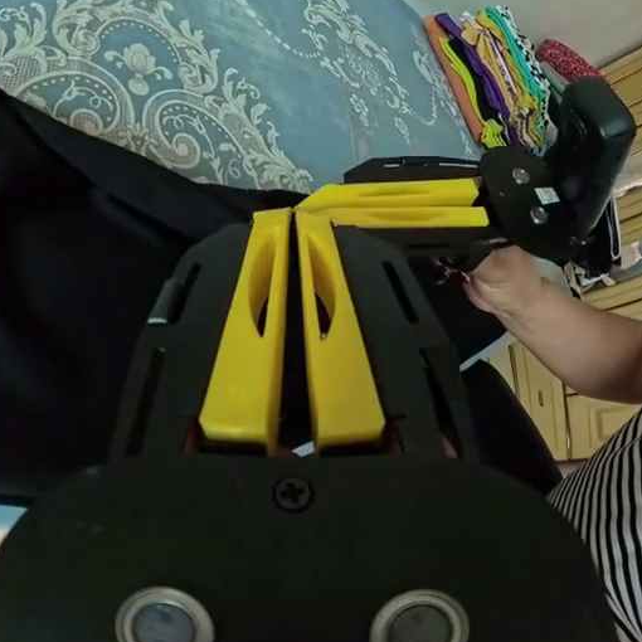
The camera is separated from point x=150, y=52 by 32.0 centimeters.
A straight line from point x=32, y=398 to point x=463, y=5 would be 187.9 centimeters long.
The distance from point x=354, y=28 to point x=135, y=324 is 88.5 centimeters.
